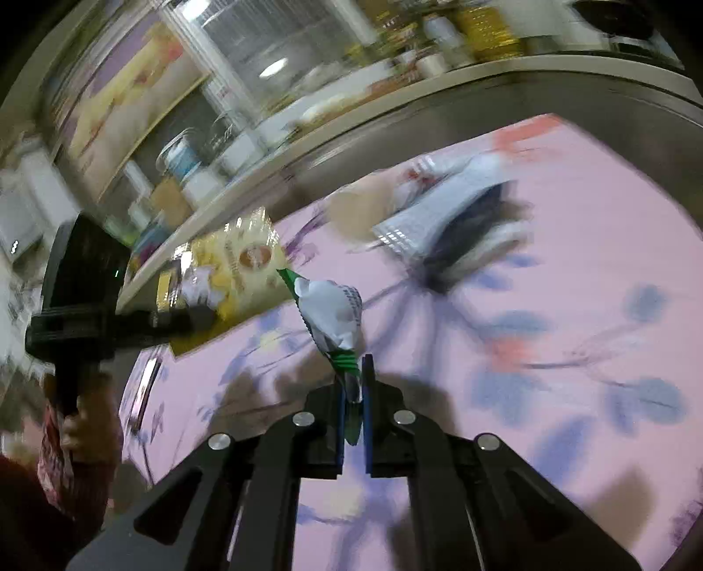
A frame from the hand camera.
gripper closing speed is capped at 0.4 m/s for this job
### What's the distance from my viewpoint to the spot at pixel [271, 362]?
Around 26.0 centimetres.

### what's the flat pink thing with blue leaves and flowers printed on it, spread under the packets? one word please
tablecloth

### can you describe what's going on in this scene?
a black gripper is holding a small white and green packet over a table with a pink floral covering. on the left, another black gripper with a hand near it is holding a yellow packet, and there are more packets piled towards the far side of the table. behind that is a blurry, cluttered kitchen-like area.

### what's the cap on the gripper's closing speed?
the closing speed is capped at 0.4 m/s.

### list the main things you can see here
grippers, packets, floral tablecloth, phone-like object, hand, cluttered counter

